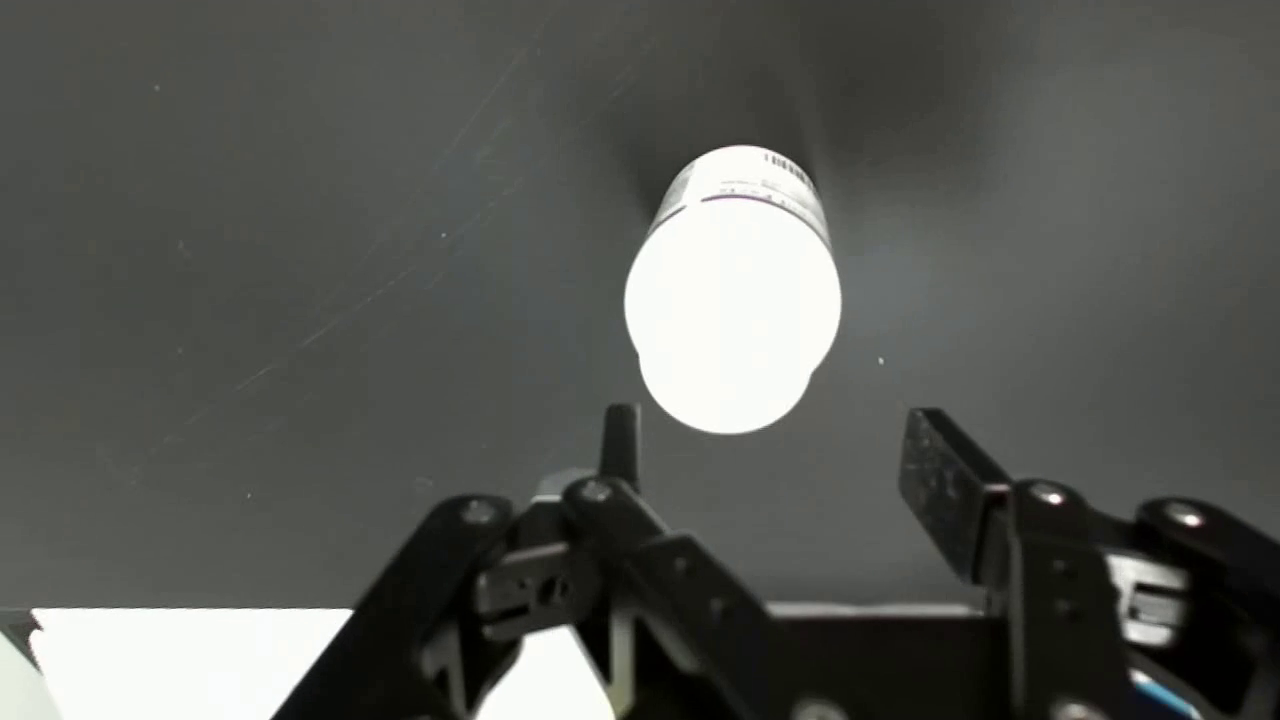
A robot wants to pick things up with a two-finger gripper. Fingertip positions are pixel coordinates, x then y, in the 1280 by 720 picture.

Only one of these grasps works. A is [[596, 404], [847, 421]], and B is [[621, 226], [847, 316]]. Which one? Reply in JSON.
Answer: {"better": "B", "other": "slips"}

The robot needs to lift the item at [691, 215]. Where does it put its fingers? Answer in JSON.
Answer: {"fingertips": [[597, 270], [874, 295]]}

